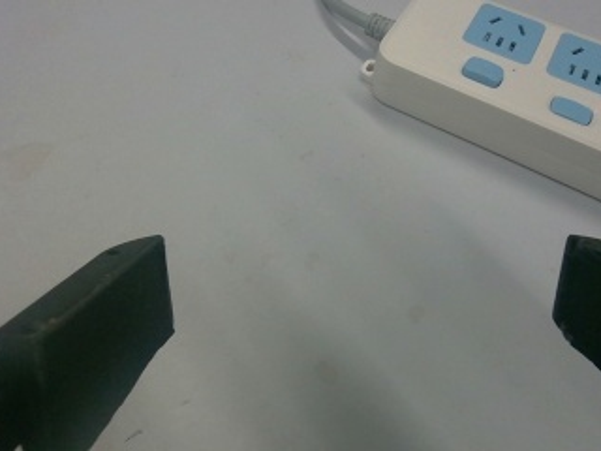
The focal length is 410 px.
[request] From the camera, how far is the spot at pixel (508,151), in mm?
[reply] Roughly 189 mm.
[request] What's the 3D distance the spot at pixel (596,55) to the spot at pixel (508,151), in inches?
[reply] Roughly 2.5 in.
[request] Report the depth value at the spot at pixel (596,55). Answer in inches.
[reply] Roughly 7.4 in.
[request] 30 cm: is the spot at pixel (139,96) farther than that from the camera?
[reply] No.
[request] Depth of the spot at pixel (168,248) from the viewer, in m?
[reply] Roughly 0.177 m.
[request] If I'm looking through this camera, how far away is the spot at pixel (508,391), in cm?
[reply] Roughly 14.7 cm.
